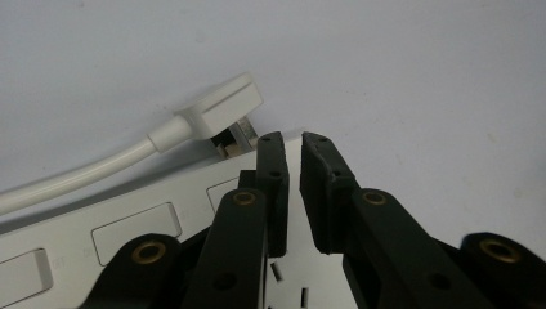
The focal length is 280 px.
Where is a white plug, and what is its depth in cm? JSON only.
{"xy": [219, 110], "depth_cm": 11.9}
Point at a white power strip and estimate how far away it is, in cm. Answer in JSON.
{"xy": [129, 225], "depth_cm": 10.4}
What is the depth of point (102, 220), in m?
0.103
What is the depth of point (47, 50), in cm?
13.8
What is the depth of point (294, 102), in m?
0.167
